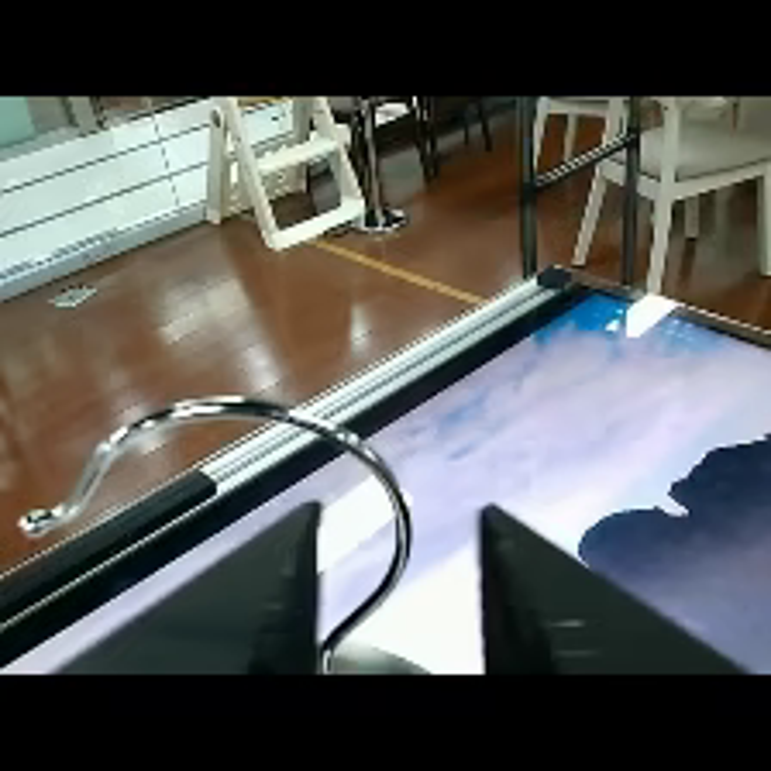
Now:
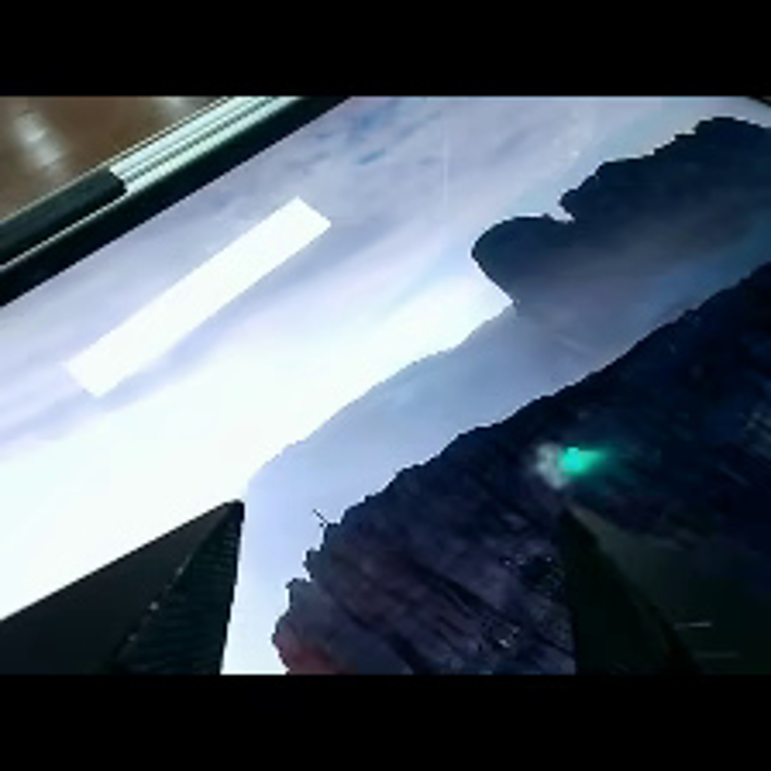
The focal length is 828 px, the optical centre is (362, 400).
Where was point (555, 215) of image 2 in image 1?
[666, 507]
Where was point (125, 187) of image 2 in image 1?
[217, 487]
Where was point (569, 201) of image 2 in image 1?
[679, 491]
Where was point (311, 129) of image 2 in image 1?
[401, 425]
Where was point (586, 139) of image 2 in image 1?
[687, 426]
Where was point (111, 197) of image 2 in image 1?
[202, 499]
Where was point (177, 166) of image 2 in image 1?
[268, 466]
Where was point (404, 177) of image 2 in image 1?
[499, 470]
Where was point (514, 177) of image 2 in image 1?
[615, 467]
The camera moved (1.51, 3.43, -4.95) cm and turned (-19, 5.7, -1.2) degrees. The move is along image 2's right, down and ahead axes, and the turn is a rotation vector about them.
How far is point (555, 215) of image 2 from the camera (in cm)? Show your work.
In image 1: (666, 507)
Lens distortion: small
Without the rotation = (666, 507) rotated by (19, -5.7, 1.2) degrees = (578, 236)
Shift in x = 578 - 555 = 23 px
Pixels from centre = 578 - 362 = 216 px
Depth = (focal length * move right - pixels from centre * move ahead) / shift = (828 * 1.51 - 216 * (-4.95)) / 23 = (1250.28 - (-1069.2)) / 23 = 2319.48 / 23 = 100.8 cm
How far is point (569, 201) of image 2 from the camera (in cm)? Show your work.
In image 1: (679, 491)
Lens distortion: small
Without the rotation = (679, 491) rotated by (19, -5.7, 1.2) degrees = (593, 220)
Shift in x = 593 - 569 = 24 px
Pixels from centre = 593 - 362 = 231 px
Depth = (focal length * move right - pixels from centre * move ahead) / shift = (828 * 1.51 - 231 * (-4.95)) / 24 = (1250.28 - (-1143.45)) / 24 = 2393.73 / 24 = 99.7 cm
